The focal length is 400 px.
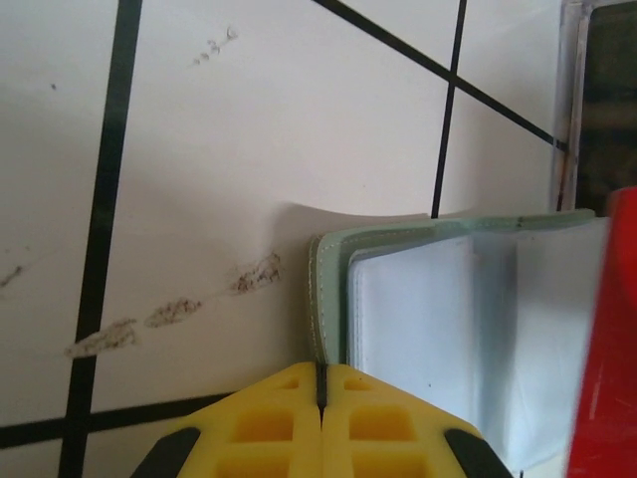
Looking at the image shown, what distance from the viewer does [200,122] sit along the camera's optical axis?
82 millimetres

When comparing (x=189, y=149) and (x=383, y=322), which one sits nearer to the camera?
(x=189, y=149)

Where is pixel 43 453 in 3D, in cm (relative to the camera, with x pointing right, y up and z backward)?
(-4.9, -3.8, -7.0)

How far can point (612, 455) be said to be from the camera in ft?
0.33

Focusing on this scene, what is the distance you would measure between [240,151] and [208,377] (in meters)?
0.05

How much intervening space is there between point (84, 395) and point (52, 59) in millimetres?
60

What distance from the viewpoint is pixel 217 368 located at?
8.9 cm

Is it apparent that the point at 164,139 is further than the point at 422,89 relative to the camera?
No

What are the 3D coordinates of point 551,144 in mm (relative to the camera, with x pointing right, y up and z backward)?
(111, 45, -184)

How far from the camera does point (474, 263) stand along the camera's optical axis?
0.14m

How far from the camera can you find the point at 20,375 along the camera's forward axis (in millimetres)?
67

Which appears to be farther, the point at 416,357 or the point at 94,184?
the point at 416,357

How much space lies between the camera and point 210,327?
8.7 cm

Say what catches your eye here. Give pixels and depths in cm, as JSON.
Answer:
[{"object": "tiled table", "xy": [249, 130], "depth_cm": 8.9}, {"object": "card holder", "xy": [437, 329], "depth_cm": 12.5}]

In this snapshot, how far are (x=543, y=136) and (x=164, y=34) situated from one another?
0.551 ft

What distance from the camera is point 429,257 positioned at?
12.2 centimetres

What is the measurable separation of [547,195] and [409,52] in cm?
11.1

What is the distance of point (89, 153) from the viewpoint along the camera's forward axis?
70 mm
